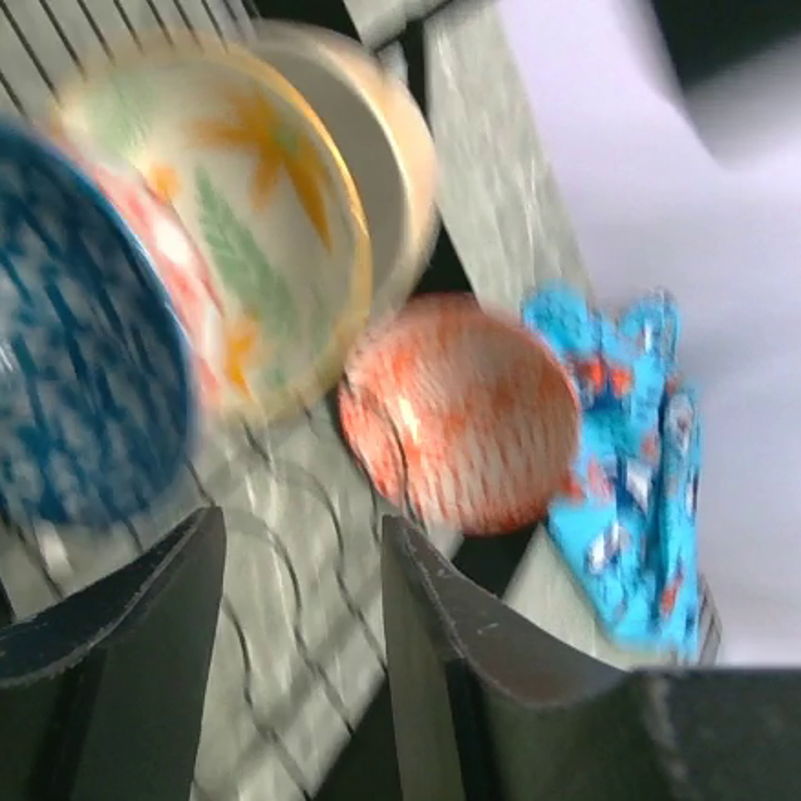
The beige bowl at (x=375, y=123) lies roughly 151 mm from the fingertips.
The dish rack at (x=293, y=796) lies roughly 216 mm from the fingertips.
The blue lattice bowl at (x=37, y=328) lies roughly 133 mm from the fingertips.
